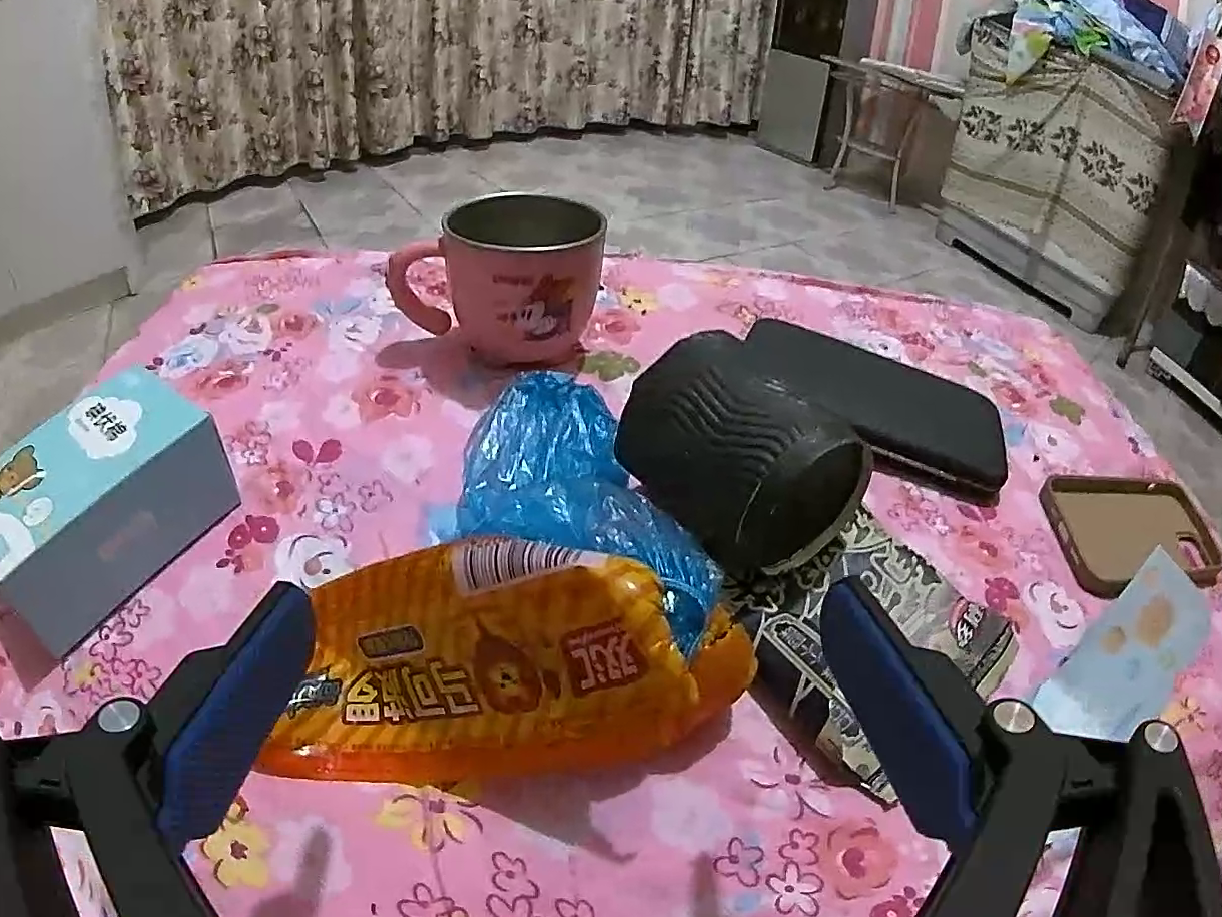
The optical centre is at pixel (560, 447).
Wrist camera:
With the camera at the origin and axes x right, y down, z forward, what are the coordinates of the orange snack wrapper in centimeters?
(-1.4, 6.1, 13.9)

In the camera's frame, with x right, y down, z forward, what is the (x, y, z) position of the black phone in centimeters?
(15.7, -0.8, 28.5)

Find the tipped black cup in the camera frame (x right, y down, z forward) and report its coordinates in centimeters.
(5.5, 1.4, 18.7)

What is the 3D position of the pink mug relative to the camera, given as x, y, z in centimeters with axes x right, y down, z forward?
(-1.8, -5.6, 27.1)

